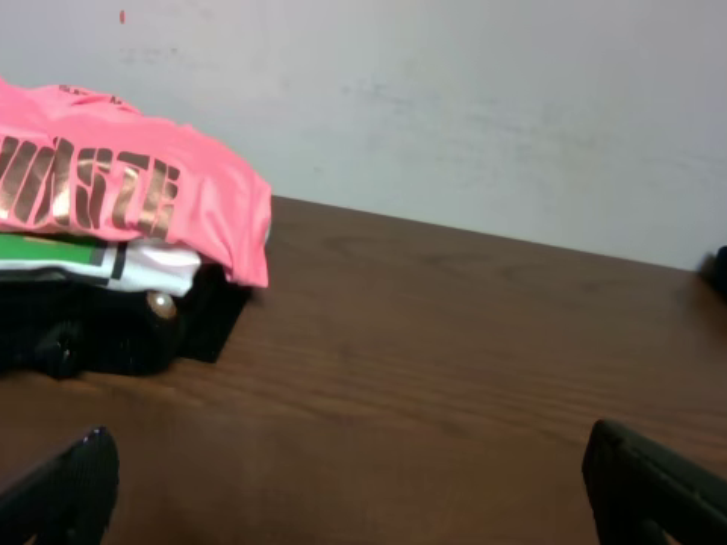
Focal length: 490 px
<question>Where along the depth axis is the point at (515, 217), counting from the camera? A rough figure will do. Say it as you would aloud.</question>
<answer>sixty-six centimetres</answer>
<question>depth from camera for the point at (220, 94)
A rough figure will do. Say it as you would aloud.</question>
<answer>fifty-four centimetres</answer>
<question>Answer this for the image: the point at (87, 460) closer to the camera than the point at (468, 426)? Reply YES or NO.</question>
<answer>YES</answer>
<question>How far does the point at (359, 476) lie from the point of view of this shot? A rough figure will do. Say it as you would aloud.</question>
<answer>thirty centimetres</answer>
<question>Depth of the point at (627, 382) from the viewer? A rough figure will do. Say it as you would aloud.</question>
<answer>forty-five centimetres</answer>
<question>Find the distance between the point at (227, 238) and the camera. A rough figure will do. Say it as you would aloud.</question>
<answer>thirty-five centimetres</answer>
